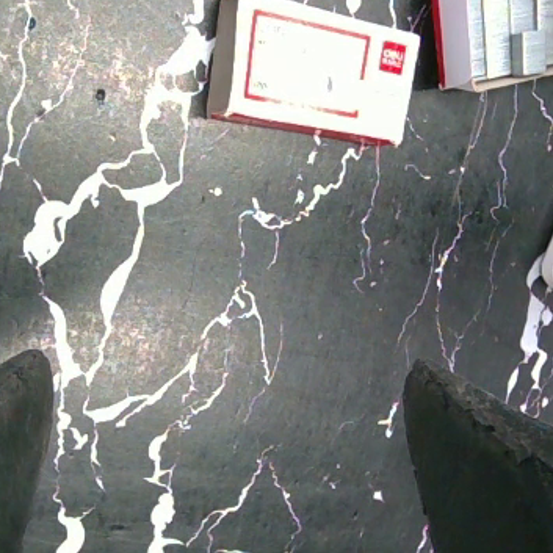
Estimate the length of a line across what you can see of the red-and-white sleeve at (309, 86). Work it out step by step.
Real size ~ 3.8 cm
Edges: (302, 132), (322, 11)
Size in pixels = sqrt((322 - 302)**2 + (132 - 11)**2) = 123 px
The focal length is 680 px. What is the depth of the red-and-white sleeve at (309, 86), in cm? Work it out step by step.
Depth = focal length * real size / size in pixels = 680 * 3.8 / 123 = 21.0 cm
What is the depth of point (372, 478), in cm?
28.7
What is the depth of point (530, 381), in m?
0.314
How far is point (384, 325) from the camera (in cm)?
27.1
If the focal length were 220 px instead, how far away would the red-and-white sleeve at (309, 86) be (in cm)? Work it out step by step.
Depth = focal length * real size / size in pixels = 220 * 3.8 / 123 = 6.8 cm
